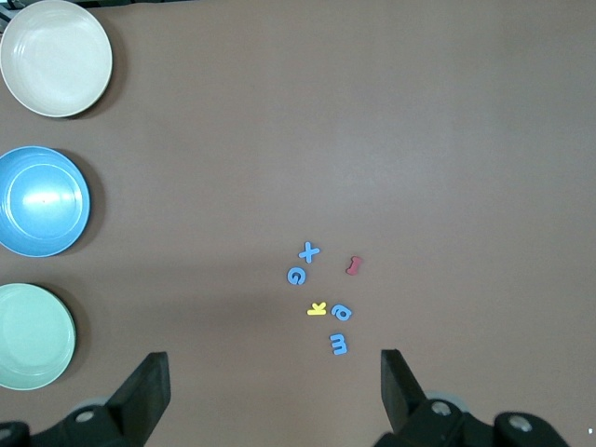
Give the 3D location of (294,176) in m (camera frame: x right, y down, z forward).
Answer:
(-0.009, -0.085, 0.635)

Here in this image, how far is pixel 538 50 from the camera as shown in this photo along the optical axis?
603mm

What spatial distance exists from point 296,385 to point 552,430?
0.619 metres

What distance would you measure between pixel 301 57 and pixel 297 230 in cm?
30.1

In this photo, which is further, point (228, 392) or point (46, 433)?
point (228, 392)

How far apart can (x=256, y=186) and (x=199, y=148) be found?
0.122 metres

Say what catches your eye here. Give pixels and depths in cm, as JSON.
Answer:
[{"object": "blue letters", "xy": [344, 314], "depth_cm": 64.4}]

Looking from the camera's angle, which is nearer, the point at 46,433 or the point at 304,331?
the point at 46,433

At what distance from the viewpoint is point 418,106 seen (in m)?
0.618

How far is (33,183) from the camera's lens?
2.114 feet

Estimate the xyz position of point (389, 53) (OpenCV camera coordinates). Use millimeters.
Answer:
(154, -294, 614)

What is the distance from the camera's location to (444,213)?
62.8 cm

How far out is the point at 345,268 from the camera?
0.642 m

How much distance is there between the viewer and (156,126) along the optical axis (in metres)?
0.639

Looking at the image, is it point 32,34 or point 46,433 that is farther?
point 32,34

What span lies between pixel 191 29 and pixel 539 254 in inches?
28.60

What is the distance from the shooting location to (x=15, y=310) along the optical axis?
26.00 inches

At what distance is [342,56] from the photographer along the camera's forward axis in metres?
0.618
